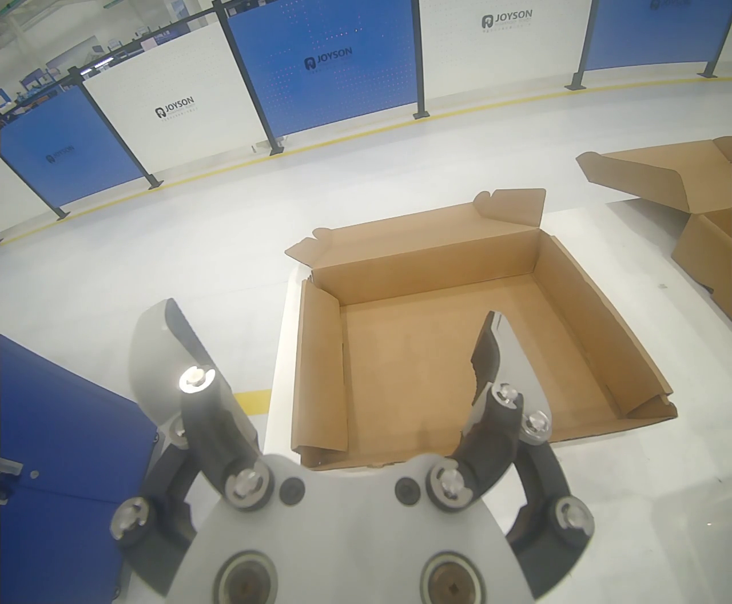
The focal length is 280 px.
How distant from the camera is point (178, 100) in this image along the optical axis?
88.63 inches

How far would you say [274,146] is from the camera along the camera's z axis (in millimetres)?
2667

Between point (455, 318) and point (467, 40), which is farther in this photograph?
point (467, 40)

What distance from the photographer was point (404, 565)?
0.049 meters

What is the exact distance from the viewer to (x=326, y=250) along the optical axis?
50.6 centimetres

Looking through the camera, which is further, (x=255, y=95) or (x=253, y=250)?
(x=255, y=95)

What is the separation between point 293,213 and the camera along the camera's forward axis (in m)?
1.957

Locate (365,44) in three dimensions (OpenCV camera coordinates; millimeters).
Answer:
(87, -2026, 2052)

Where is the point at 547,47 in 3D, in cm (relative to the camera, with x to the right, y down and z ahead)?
(160.6, -211.8, 206.1)

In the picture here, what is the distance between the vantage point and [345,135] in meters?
2.609

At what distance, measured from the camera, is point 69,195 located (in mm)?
2794

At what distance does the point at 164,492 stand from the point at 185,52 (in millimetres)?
3054

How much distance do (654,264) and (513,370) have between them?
448 mm

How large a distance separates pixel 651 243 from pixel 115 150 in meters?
3.728

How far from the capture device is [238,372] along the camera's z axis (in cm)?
126.1

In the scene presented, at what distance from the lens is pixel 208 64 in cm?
207.0

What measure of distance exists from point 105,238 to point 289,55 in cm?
227.0

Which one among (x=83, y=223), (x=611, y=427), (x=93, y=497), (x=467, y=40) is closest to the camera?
(x=611, y=427)

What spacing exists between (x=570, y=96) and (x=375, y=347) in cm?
320.4

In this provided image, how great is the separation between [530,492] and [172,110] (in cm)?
328.5

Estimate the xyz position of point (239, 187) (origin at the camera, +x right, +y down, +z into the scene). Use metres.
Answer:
(-1.024, -1.028, 2.412)

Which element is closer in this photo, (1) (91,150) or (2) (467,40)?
(2) (467,40)

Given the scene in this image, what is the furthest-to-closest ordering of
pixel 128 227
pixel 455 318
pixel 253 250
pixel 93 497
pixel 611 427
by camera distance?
pixel 128 227, pixel 253 250, pixel 93 497, pixel 455 318, pixel 611 427
